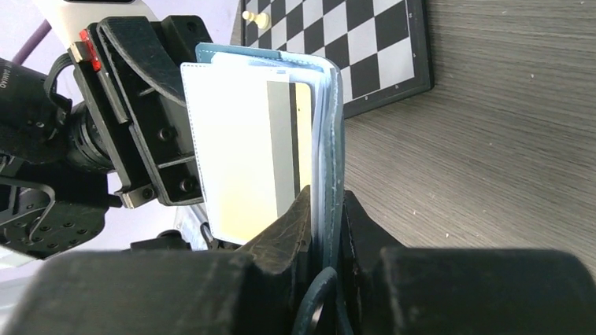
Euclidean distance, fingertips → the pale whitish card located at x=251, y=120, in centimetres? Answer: The gap is 4.6 cm.
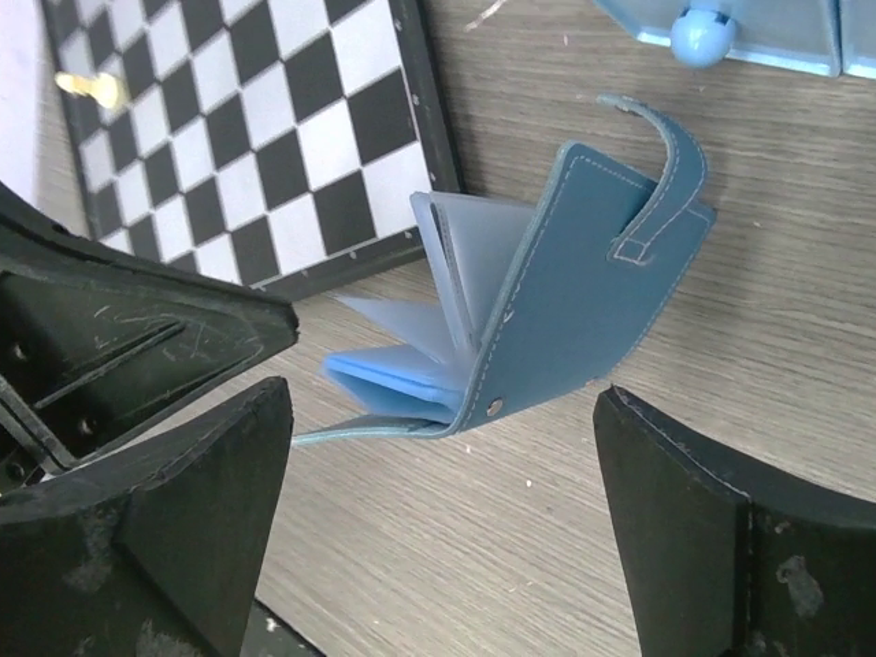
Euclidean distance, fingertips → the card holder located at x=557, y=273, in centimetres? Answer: The gap is 4.7 cm.
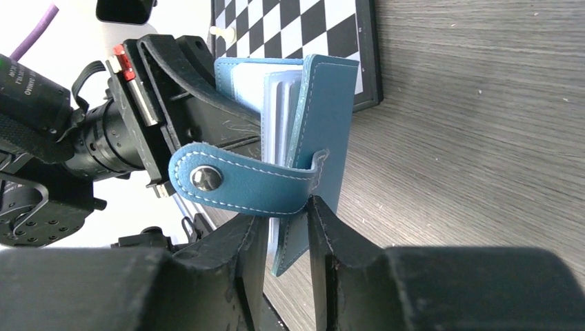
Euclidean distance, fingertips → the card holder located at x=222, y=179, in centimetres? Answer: The gap is 5.5 cm.
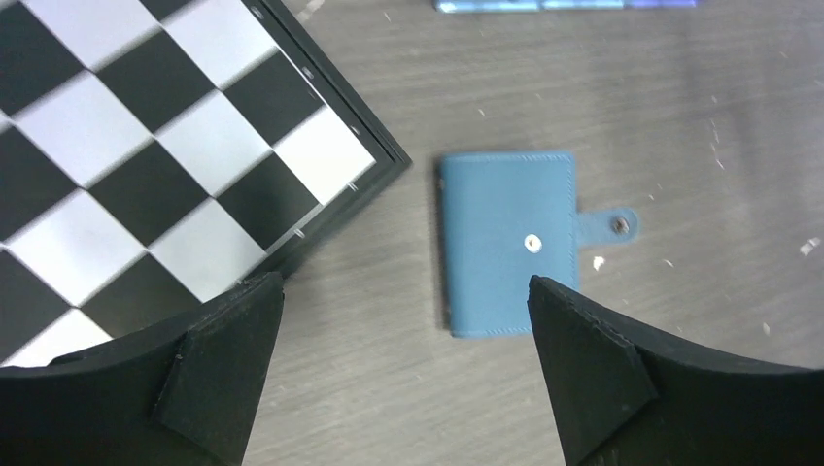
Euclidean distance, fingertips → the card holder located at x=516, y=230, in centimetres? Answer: The gap is 11.4 cm.
